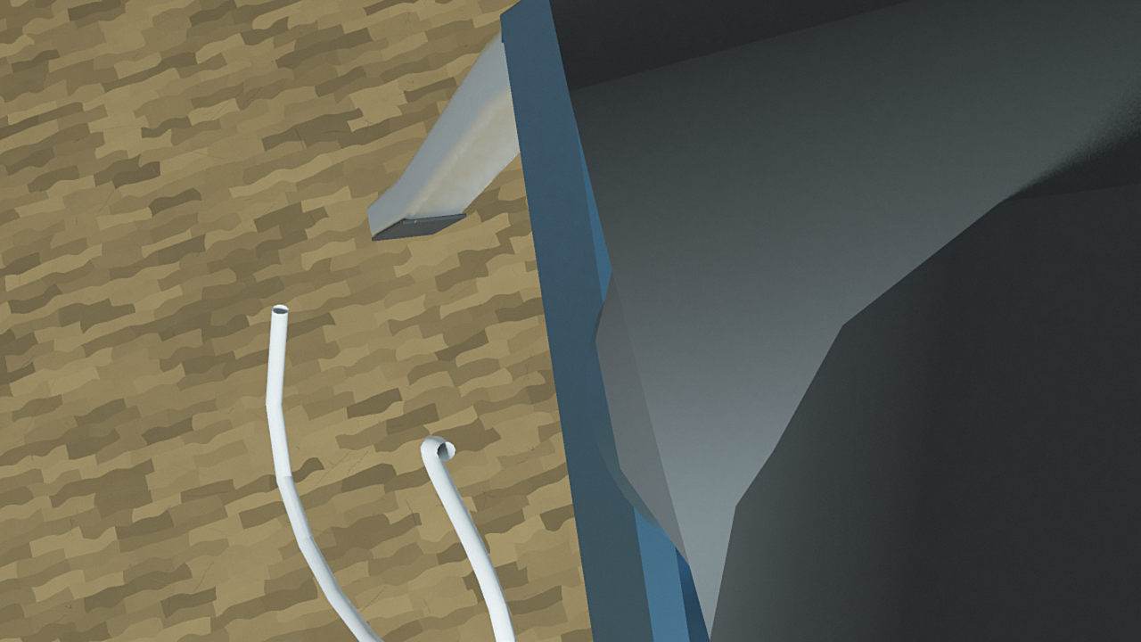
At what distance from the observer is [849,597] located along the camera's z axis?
0.932ft

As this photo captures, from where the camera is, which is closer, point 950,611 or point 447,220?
point 950,611

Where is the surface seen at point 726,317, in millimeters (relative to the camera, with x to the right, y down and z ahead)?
(16, 0, 320)

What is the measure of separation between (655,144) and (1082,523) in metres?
0.07

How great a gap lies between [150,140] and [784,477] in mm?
1600

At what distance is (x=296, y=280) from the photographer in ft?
5.95

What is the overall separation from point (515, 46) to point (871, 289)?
18.1cm

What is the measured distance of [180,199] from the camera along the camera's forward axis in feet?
6.09

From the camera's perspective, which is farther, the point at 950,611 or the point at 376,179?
the point at 376,179

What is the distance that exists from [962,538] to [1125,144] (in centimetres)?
5.7

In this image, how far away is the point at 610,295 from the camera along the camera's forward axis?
1.376 feet

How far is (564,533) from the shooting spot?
169.7cm

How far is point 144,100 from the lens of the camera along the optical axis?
1900 millimetres

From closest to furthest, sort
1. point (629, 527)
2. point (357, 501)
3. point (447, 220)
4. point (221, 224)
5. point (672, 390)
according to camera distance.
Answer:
1. point (672, 390)
2. point (629, 527)
3. point (447, 220)
4. point (357, 501)
5. point (221, 224)

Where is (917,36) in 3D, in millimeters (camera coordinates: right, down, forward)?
(36, -29, 329)

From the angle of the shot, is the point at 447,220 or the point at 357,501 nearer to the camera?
the point at 447,220

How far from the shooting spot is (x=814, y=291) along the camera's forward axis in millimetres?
320

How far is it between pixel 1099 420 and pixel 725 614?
4.1 centimetres

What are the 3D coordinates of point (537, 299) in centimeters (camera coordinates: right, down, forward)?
(-1.9, -1.2, 177.8)

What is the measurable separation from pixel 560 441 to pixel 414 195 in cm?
113.7

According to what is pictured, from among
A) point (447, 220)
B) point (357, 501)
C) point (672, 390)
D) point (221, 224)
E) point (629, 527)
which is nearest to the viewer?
point (672, 390)

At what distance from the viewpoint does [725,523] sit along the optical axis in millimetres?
321

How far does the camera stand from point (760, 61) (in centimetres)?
33.1
